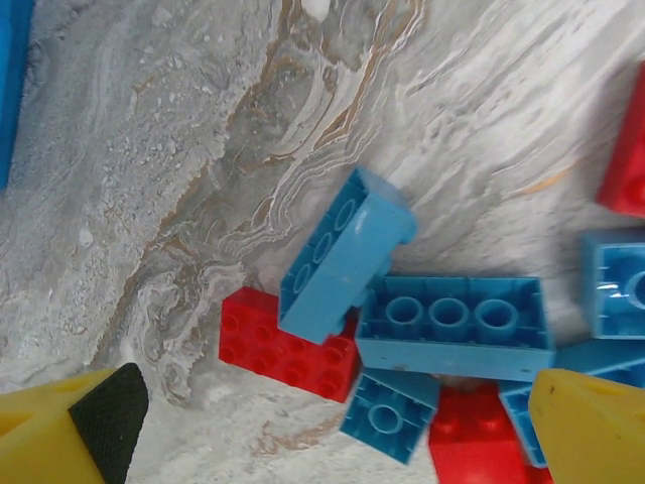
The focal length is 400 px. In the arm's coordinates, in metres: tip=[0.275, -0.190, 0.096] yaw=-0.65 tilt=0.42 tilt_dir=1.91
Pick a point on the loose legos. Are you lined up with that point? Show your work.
Loose legos: pixel (447, 322)
Where the gripper would land: (391, 298)
Offset right in the image ≈ 0.021 m
Offset up in the image ≈ -0.008 m
Image right, in the arm's axes = (cos(yaw), sin(yaw)) = (cos(-0.65), sin(-0.65)) = (0.796, -0.605)
Image up, in the arm's axes = (-sin(yaw), cos(yaw)) = (0.605, 0.796)
Move = offset right × image right + offset up × image up = 0.021 × (0.796, -0.605) + (-0.008) × (0.605, 0.796) = (0.012, -0.019) m
Target = tip + move = (0.275, -0.190) + (0.012, -0.019) = (0.287, -0.209) m
Length of the move = √(0.012² + (-0.019)²) = 0.022 m
Lined up (within 0.02 m)? 0.022 ≥ 0.02, so no
